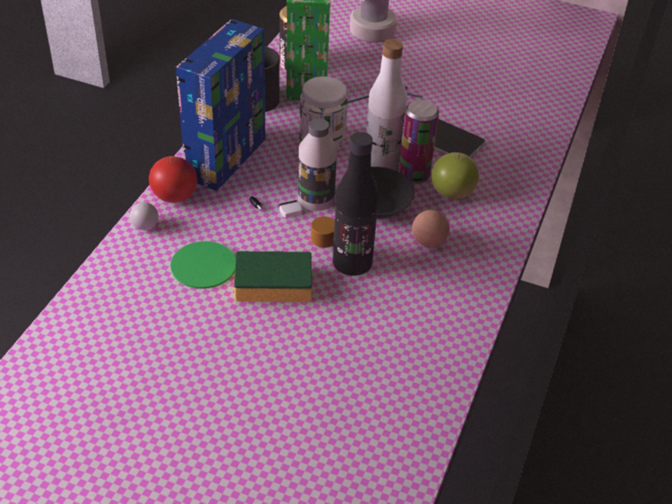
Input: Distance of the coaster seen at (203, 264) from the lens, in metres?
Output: Roughly 1.44 m.
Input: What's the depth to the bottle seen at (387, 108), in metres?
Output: Roughly 1.52 m.
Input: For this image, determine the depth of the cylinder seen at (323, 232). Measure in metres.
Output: Roughly 1.47 m.
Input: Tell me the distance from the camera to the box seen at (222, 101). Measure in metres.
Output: Roughly 1.48 m.
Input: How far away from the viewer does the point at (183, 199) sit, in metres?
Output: Roughly 1.52 m.
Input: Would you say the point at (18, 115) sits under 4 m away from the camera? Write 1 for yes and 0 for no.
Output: 1
